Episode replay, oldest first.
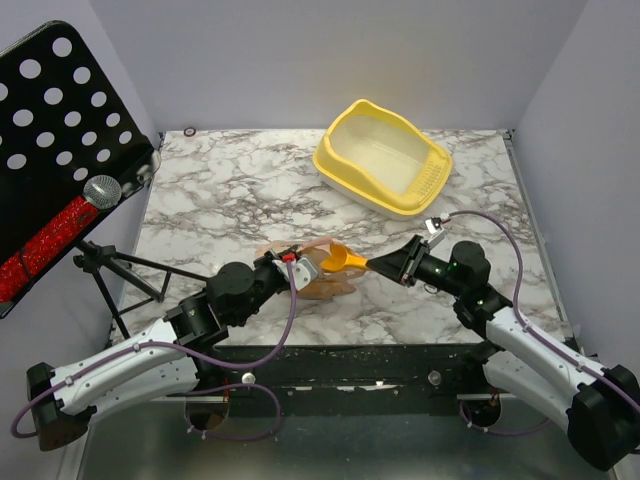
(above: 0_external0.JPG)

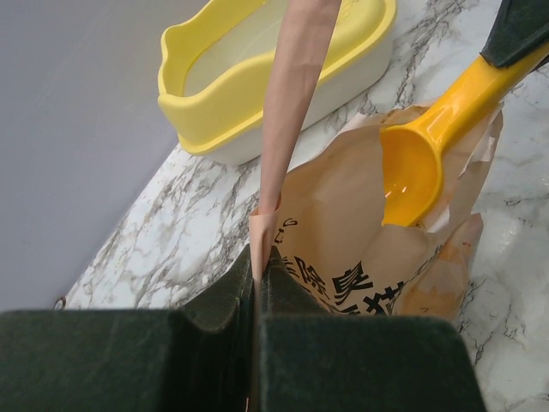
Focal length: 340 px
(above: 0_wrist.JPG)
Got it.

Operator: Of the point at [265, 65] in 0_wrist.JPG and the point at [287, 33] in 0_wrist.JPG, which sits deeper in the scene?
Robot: The point at [265, 65] in 0_wrist.JPG.
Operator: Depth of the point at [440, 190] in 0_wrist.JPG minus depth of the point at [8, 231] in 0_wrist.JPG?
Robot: -15.4 inches.
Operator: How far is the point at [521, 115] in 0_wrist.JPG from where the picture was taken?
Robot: 13.6 inches.
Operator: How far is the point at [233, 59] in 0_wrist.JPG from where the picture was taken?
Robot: 25.3 inches.
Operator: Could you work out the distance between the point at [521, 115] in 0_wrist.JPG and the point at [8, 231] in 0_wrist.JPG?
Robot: 30.6 inches.
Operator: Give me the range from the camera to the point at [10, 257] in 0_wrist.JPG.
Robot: 23.8 inches.
